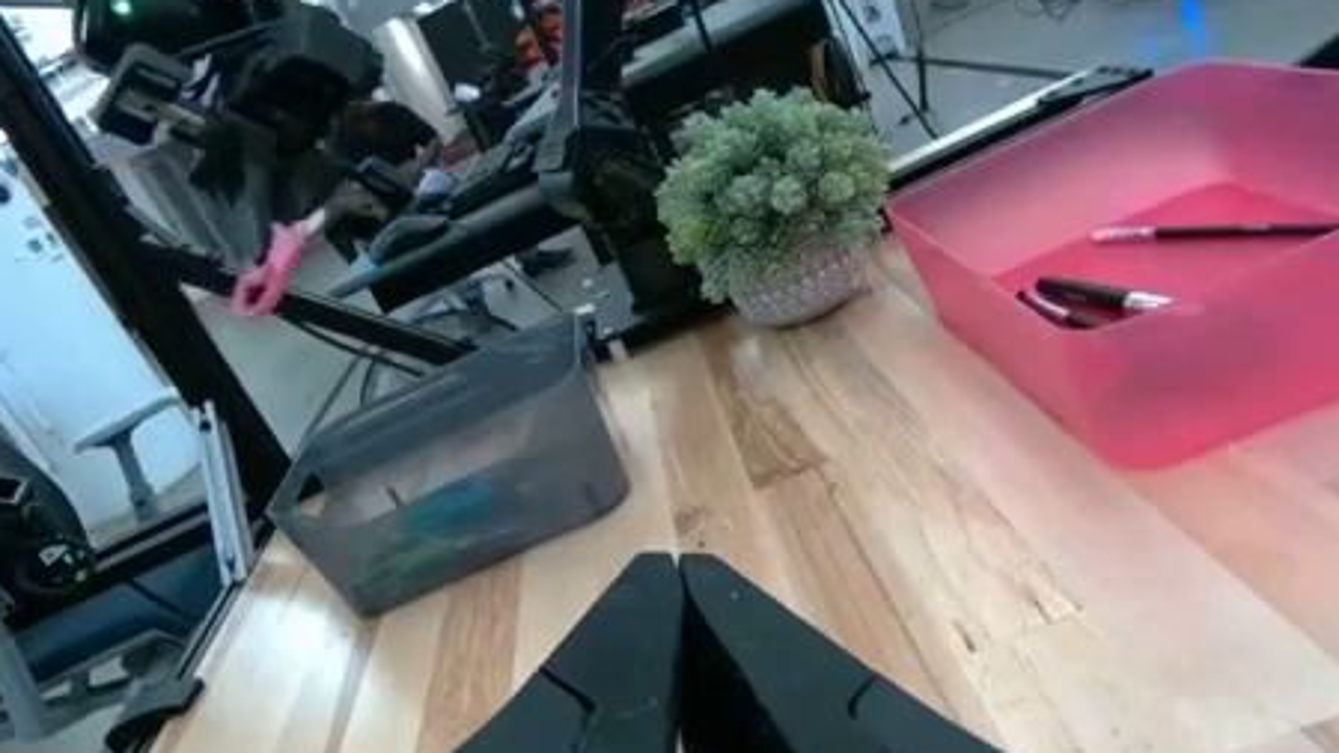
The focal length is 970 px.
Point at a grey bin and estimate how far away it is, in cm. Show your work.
Position in the image: (471, 465)
Opposite edges: (293, 543), (597, 406)
Span in pixels = sqrt((597 - 293)**2 + (543 - 406)**2) = 333 px
Physical span ~ 18.9 cm
Distance from the camera = focal length * physical span / span in pixels = 970 * 18.9 / 333 = 55.1 cm
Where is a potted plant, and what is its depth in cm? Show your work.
Position in the image: (775, 186)
Opposite edges: (772, 93), (772, 322)
Span in pixels = 322 - 93 = 229 px
Physical span ~ 14.1 cm
Distance from the camera = focal length * physical span / span in pixels = 970 * 14.1 / 229 = 59.7 cm
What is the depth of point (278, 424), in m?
0.80
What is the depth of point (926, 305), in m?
0.59
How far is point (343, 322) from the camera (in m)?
0.76
